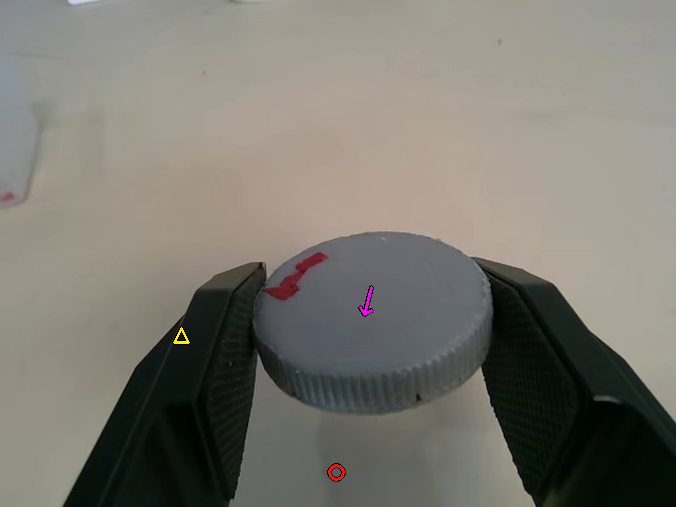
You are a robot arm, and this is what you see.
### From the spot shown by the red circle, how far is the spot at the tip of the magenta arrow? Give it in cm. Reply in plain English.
Straight-line distance, the spot shown by the red circle to the spot at the tip of the magenta arrow: 3.7 cm.

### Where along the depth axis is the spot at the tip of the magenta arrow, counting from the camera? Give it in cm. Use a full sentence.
The photo places the spot at the tip of the magenta arrow at a depth of 7.8 cm.

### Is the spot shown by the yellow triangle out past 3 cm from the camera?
yes

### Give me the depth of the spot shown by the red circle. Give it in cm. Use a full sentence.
In this image, the depth of the spot shown by the red circle is roughly 8.8 cm.

